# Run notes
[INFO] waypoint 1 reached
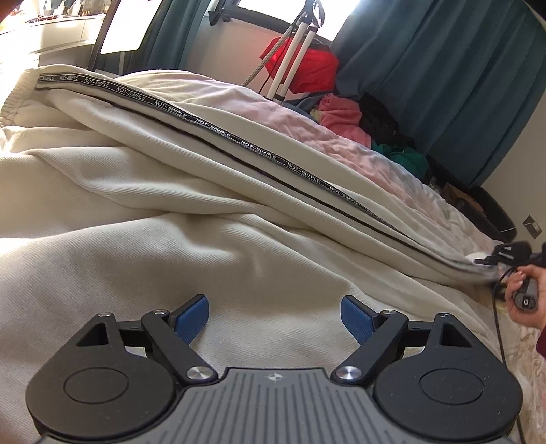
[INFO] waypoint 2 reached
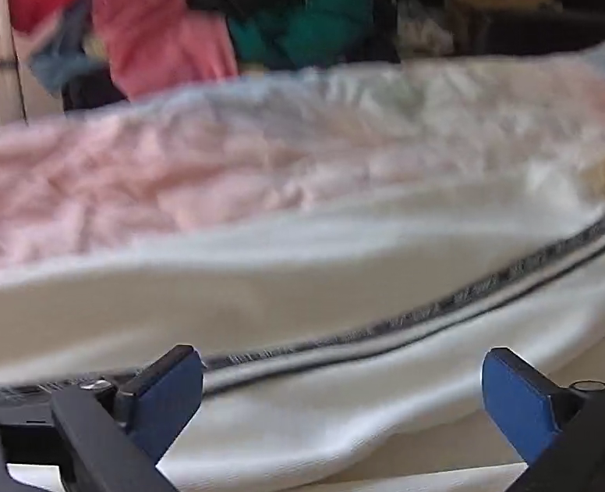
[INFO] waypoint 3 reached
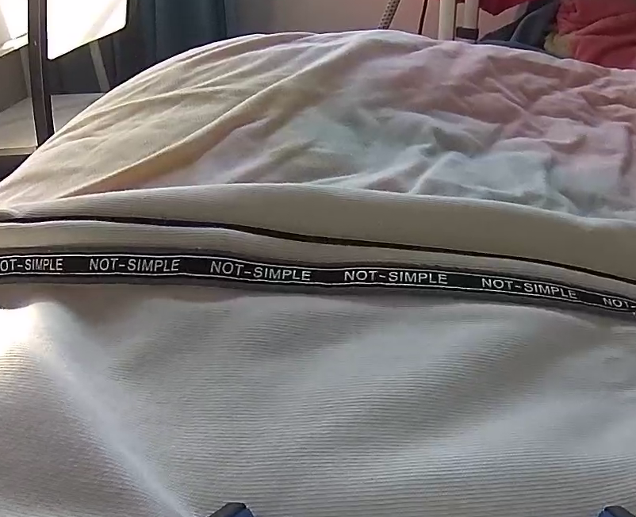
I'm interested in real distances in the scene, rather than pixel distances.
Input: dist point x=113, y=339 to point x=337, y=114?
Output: Approx. 28.5 centimetres.
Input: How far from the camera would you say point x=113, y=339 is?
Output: Approx. 22.3 centimetres.
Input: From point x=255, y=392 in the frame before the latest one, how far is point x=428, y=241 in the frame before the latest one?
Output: Approx. 22.1 centimetres.
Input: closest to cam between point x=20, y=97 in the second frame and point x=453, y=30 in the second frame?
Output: Point x=20, y=97 in the second frame.
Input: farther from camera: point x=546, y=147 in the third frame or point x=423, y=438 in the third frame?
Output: Point x=546, y=147 in the third frame.
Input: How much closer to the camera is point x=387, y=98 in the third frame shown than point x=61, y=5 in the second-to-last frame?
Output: 67.1 centimetres.
